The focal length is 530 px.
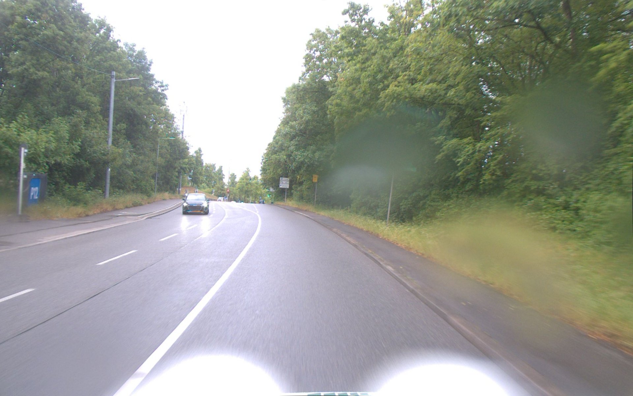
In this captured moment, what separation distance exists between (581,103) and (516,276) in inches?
368

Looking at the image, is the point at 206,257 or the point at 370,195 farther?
the point at 370,195

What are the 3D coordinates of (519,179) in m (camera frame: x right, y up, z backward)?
(6.86, 0.50, -18.48)

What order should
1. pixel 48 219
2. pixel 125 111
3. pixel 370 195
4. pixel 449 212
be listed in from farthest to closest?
pixel 125 111
pixel 370 195
pixel 48 219
pixel 449 212

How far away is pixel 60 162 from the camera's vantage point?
28.2m

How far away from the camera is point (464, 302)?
739 centimetres

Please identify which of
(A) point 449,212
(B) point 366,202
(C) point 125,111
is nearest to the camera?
(A) point 449,212

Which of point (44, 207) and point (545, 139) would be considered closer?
point (545, 139)

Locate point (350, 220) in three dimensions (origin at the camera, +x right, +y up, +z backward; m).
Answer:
(1.53, -1.26, -27.78)

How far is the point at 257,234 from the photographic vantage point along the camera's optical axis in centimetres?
2072

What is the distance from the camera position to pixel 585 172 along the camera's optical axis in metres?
15.6

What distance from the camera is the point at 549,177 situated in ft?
55.9

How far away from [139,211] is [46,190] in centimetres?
933

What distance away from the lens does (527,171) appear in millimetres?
17780

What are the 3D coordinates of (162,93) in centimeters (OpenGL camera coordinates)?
(-1621, 976, -5403)

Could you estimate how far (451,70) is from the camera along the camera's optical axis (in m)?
17.9

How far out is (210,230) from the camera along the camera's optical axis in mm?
22459

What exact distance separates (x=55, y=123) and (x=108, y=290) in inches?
1100

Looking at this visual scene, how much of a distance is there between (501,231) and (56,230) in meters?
15.8

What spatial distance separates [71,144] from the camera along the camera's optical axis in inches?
1242

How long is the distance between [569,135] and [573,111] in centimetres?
75

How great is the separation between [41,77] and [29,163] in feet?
15.3
